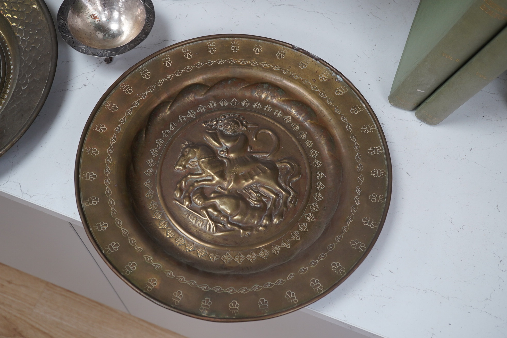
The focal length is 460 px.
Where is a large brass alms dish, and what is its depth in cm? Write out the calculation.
Pixel: (233, 177)
Edges: (75, 174), (390, 182)
Apparent span = √((390 − 75)² + (182 − 174)²) = 315 px
Physical span ≈ 38.0 cm
Depth = focal length × physical span / apparent span = 460 × 38.0 / 315 = 55.5 cm
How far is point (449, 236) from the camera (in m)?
0.565
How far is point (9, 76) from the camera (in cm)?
56.2
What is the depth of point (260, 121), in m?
0.580
